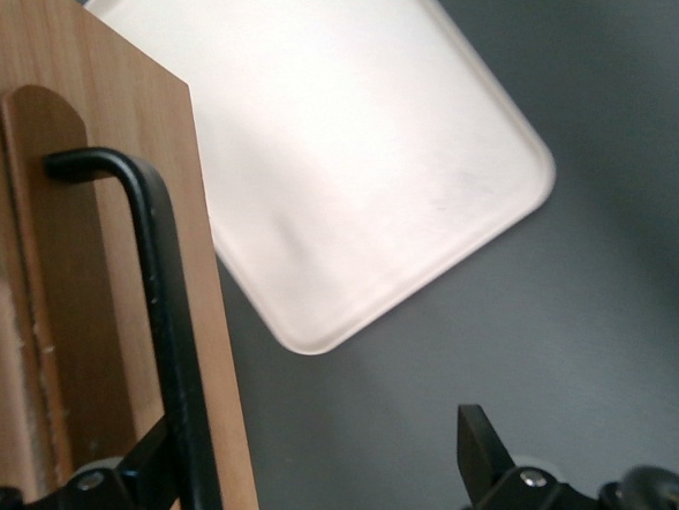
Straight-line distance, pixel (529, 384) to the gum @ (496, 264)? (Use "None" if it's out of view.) None
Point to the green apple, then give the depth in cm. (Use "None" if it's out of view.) None
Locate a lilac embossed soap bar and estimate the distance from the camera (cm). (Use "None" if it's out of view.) None
